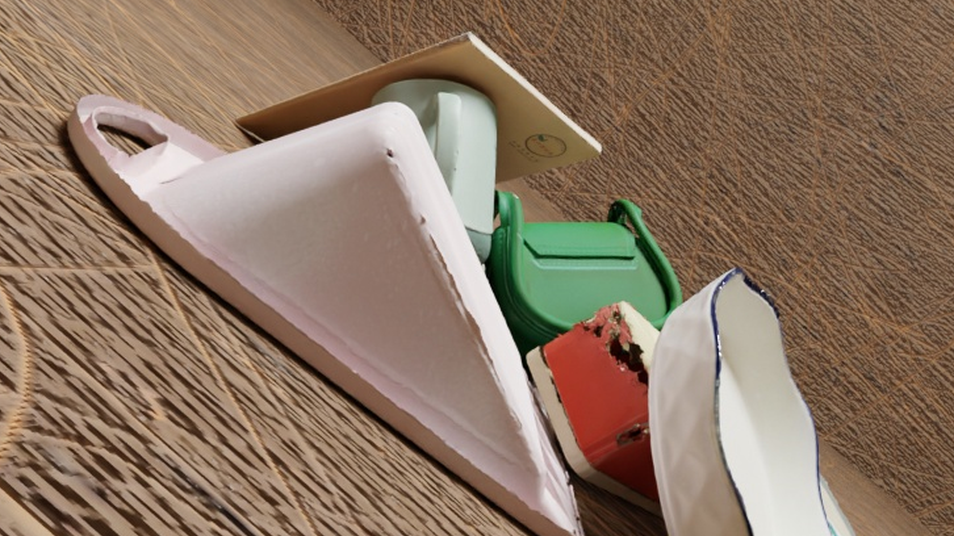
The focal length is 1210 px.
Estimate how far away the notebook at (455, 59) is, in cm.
82.6
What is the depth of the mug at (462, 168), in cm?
75.0
